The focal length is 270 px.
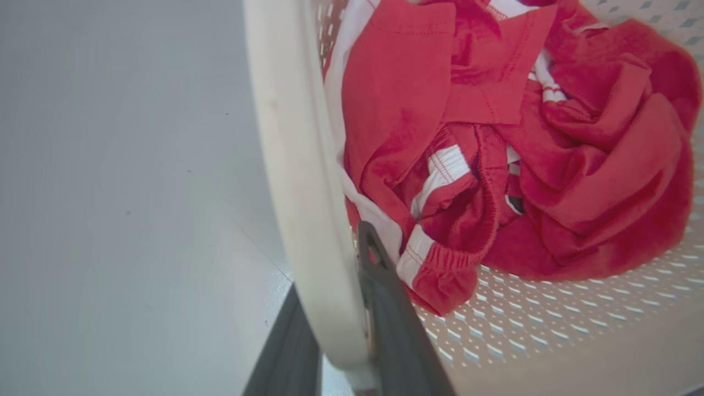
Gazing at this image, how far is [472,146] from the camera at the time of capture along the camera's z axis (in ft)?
0.509

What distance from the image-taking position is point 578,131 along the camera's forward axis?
15.0 centimetres
